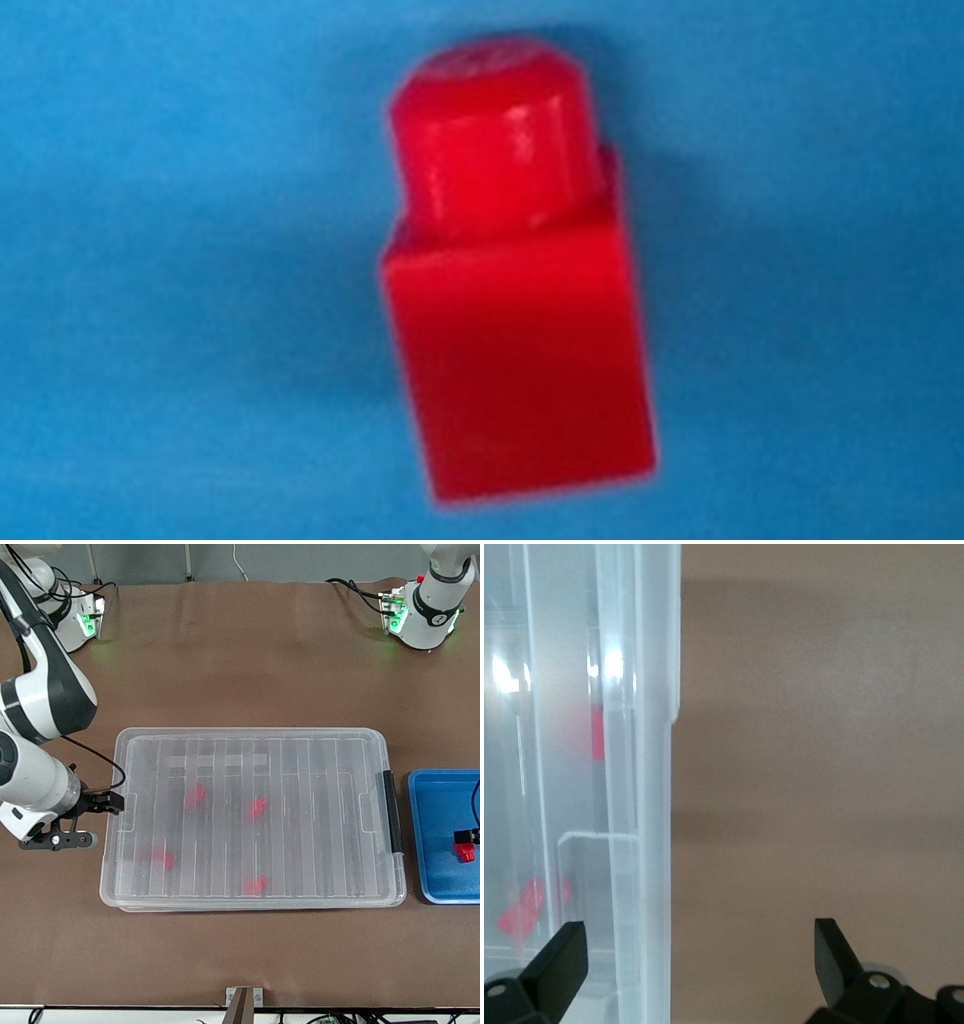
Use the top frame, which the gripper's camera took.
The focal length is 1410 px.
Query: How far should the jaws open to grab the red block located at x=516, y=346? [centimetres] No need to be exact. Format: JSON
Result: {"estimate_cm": 3}
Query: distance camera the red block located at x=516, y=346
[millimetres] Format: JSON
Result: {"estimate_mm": 187}
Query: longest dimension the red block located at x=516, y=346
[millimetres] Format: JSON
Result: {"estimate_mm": 63}
